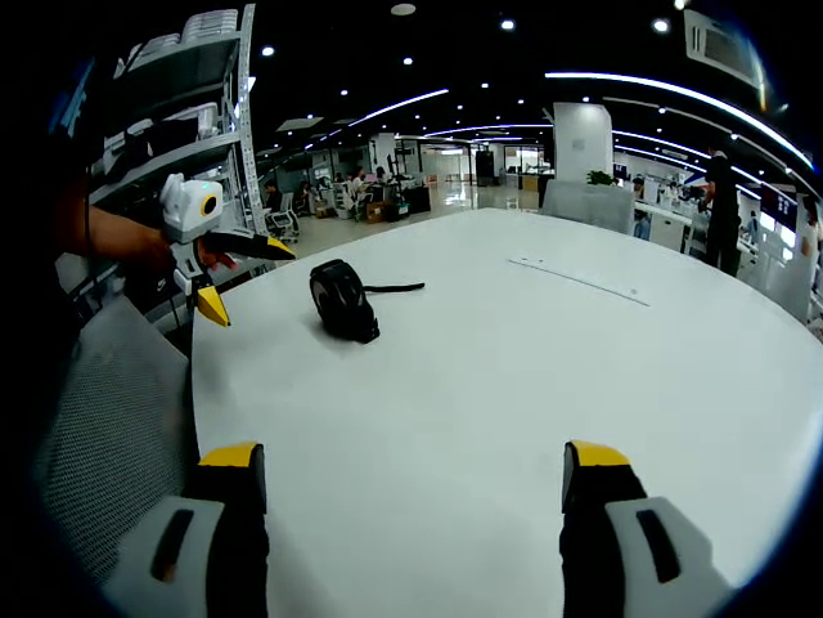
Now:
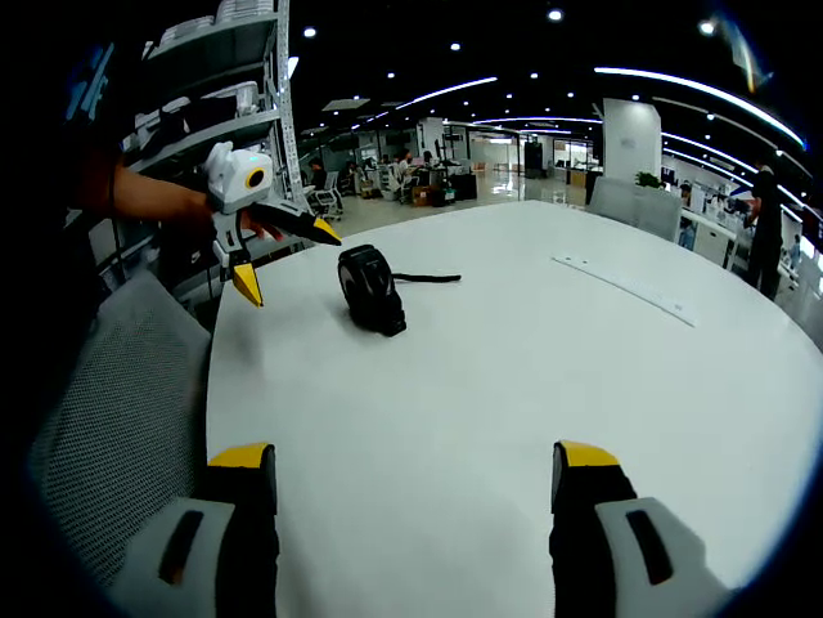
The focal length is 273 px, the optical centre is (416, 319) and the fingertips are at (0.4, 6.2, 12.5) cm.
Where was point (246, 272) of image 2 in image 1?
[211, 295]
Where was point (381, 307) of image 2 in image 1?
[354, 316]
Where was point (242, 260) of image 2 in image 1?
[205, 284]
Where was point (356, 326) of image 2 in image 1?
[331, 337]
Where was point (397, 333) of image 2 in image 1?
[372, 341]
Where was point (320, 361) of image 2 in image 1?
[297, 375]
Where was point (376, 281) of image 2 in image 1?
[348, 292]
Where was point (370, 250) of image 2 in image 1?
[341, 264]
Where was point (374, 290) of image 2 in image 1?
[347, 301]
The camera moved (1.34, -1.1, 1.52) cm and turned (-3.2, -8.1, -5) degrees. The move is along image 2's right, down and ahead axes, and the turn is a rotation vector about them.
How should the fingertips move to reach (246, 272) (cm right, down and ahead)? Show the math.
In image 1: (211, 295)
Lens distortion: too large to triangulate
Depth ~ 24.7 cm
Right of the camera ~ -18.1 cm
Down from the camera ~ -5.1 cm
Offset = (right, down, depth) - fingertips = (-18.1, -5.1, 24.7) - (0.4, 6.2, 12.5) = (-18.5, -11.3, 12.2) cm
Is that point where the fingertips would close? no
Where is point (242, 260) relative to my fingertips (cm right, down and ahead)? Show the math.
In image 1: (205, 284)
Lens distortion: too large to triangulate
Depth ~ 25.4 cm
Right of the camera ~ -19.4 cm
Down from the camera ~ -6.6 cm
Offset = (right, down, depth) - fingertips = (-19.4, -6.6, 25.4) - (0.4, 6.2, 12.5) = (-19.8, -12.8, 12.9) cm
Is that point where the fingertips would close? no
